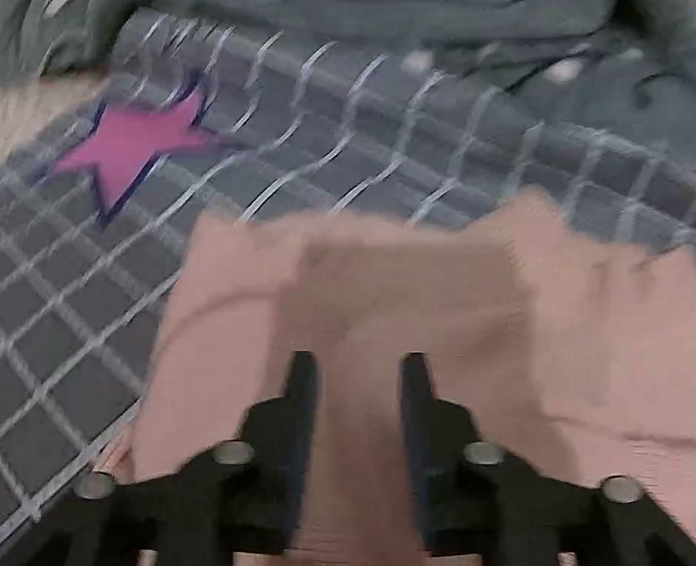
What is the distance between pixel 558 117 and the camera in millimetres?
262

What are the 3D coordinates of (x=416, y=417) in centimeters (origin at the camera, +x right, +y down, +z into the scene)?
(1.4, 2.9, 9.5)

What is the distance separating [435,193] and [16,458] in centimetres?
28.3

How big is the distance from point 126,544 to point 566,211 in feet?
0.976

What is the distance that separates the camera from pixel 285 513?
0.073m

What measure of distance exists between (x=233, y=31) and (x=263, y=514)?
1.181ft

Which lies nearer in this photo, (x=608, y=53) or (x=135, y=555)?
(x=135, y=555)

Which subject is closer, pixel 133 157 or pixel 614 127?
pixel 614 127

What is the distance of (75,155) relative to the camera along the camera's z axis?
31.0cm

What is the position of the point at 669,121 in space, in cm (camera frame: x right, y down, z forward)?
(21.3, -10.3, 23.3)

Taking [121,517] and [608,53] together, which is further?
[608,53]

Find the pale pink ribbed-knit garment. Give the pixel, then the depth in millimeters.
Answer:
(498, 340), 199 millimeters

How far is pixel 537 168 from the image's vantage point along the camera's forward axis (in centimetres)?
27.8

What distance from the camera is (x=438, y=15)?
0.978 ft

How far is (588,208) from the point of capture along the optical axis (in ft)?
0.897

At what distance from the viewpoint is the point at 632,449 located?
0.523 feet

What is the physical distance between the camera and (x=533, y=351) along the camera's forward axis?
0.195 m

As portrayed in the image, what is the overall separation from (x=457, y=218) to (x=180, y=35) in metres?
0.280
